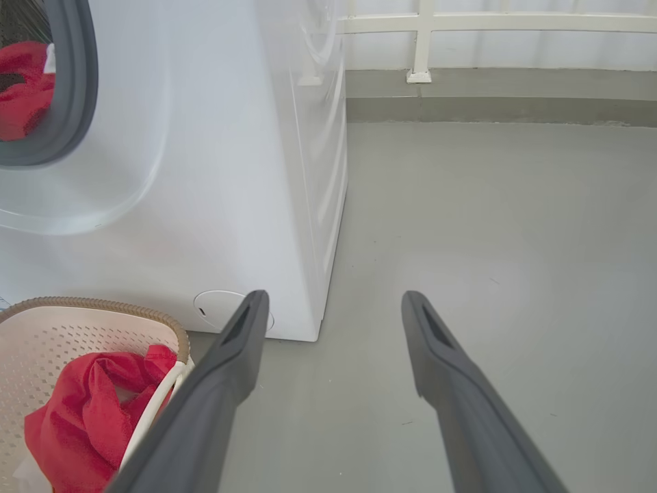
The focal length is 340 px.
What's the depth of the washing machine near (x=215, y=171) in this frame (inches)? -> 11.3 inches
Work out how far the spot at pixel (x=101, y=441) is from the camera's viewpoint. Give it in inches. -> 12.7 inches
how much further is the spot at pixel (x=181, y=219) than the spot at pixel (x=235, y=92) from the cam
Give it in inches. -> 3.6 inches
